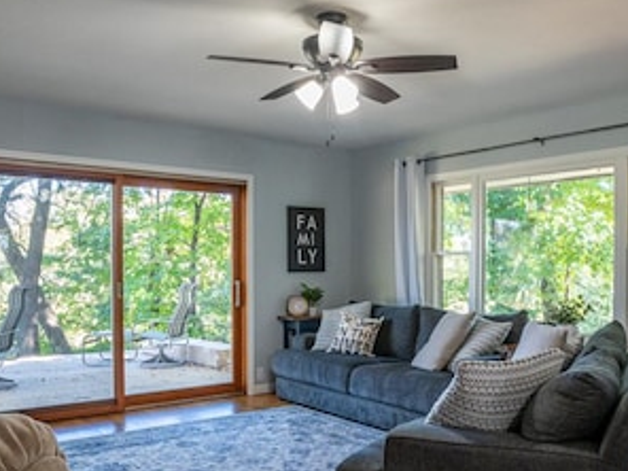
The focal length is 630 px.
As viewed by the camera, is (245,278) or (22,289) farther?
(245,278)

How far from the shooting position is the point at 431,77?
14.1 ft

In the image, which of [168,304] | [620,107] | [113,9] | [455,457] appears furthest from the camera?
[168,304]

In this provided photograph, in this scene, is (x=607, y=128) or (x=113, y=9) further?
(x=607, y=128)

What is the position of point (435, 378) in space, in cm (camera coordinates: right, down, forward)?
(88, 103, 438)

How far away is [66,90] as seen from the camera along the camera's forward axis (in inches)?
189

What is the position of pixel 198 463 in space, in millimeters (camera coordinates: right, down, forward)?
(-707, 1420, 3879)

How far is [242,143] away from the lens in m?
6.27

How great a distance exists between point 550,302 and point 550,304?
33mm

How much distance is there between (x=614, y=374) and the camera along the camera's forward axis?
2.53 metres

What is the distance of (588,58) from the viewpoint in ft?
12.7

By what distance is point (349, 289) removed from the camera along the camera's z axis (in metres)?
6.95

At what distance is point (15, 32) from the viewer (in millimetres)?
3660

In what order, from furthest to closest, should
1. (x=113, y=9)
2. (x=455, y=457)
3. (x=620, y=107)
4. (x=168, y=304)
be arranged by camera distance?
(x=168, y=304)
(x=620, y=107)
(x=113, y=9)
(x=455, y=457)

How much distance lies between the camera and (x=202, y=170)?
6.00 metres

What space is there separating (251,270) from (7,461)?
5.44 meters

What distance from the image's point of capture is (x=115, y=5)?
325 centimetres

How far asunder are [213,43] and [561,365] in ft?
8.44

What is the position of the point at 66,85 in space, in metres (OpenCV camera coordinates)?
(-1.71, -1.03, 4.69)

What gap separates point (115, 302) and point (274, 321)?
156 centimetres

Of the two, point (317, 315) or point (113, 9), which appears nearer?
point (113, 9)

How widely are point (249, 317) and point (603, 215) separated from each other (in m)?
3.35

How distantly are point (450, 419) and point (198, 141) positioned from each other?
13.7ft
